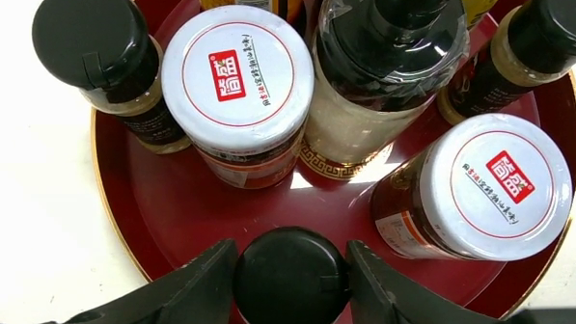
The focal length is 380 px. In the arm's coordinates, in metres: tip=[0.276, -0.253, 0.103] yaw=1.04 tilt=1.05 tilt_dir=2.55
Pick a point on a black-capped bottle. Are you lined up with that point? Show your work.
Black-capped bottle: pixel (566, 23)
Where the gripper would land if lowered straight down: (289, 248)
Offset right in the image ≈ 0.111 m
Offset up in the image ≈ 0.089 m
Image right, in the arm's axes = (cos(yaw), sin(yaw)) = (cos(1.04), sin(1.04)) = (0.506, 0.862)
Image up, in the arm's axes = (-sin(yaw), cos(yaw)) = (-0.862, 0.506)
Move = offset right × image right + offset up × image up = 0.111 × (0.506, 0.862) + 0.089 × (-0.862, 0.506) = (-0.021, 0.141) m
New position = tip + move = (0.276, -0.253) + (-0.021, 0.141) = (0.255, -0.112) m
Distance to move = √((-0.021)² + 0.141²) = 0.143 m
Lined up (within 0.02 m)? 0.143 ≥ 0.02, so no
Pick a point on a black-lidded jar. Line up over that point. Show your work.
Black-lidded jar: pixel (93, 41)
Where the gripper would land if lowered straight down: (289, 248)
Offset right in the image ≈ -0.074 m
Offset up in the image ≈ 0.074 m
Image right, in the arm's axes = (cos(yaw), sin(yaw)) = (cos(1.04), sin(1.04)) = (0.506, 0.862)
Image up, in the arm's axes = (-sin(yaw), cos(yaw)) = (-0.862, 0.506)
Move = offset right × image right + offset up × image up = -0.074 × (0.506, 0.862) + 0.074 × (-0.862, 0.506) = (-0.101, -0.026) m
New position = tip + move = (0.276, -0.253) + (-0.101, -0.026) = (0.175, -0.279) m
Distance to move = √((-0.101)² + (-0.026)²) = 0.104 m
Lined up already (within 0.02 m)? 0.104 ≥ 0.02, so no
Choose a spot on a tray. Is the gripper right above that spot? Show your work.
Tray: pixel (170, 208)
Where the gripper would land if lowered straight down: (289, 248)
Offset right in the image ≈ -0.068 m
Offset up in the image ≈ 0.029 m
Image right, in the arm's axes = (cos(yaw), sin(yaw)) = (cos(1.04), sin(1.04)) = (0.506, 0.862)
Image up, in the arm's axes = (-sin(yaw), cos(yaw)) = (-0.862, 0.506)
Move = offset right × image right + offset up × image up = -0.068 × (0.506, 0.862) + 0.029 × (-0.862, 0.506) = (-0.059, -0.044) m
New position = tip + move = (0.276, -0.253) + (-0.059, -0.044) = (0.217, -0.297) m
Distance to move = √((-0.059)² + (-0.044)²) = 0.074 m
Lined up (within 0.02 m)? 0.074 ≥ 0.02, so no
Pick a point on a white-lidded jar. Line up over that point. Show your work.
White-lidded jar: pixel (238, 67)
Where the gripper would land if lowered straight down: (289, 248)
Offset right in the image ≈ -0.021 m
Offset up in the image ≈ 0.071 m
Image right, in the arm's axes = (cos(yaw), sin(yaw)) = (cos(1.04), sin(1.04)) = (0.506, 0.862)
Image up, in the arm's axes = (-sin(yaw), cos(yaw)) = (-0.862, 0.506)
Move = offset right × image right + offset up × image up = -0.021 × (0.506, 0.862) + 0.071 × (-0.862, 0.506) = (-0.072, 0.018) m
New position = tip + move = (0.276, -0.253) + (-0.072, 0.018) = (0.204, -0.235) m
Distance to move = √((-0.072)² + 0.018²) = 0.074 m
Lined up already (within 0.02 m)? 0.074 ≥ 0.02, so no
